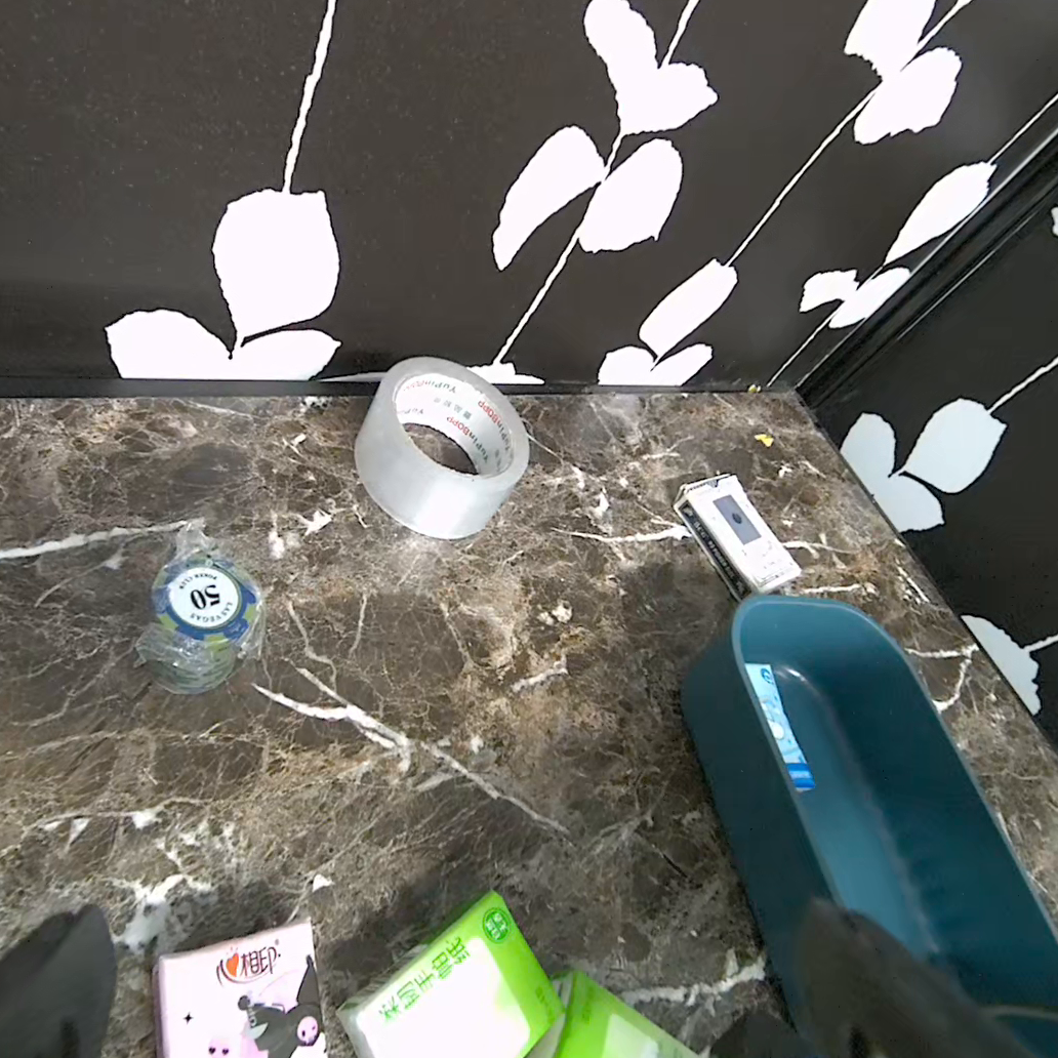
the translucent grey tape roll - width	0.091 metres
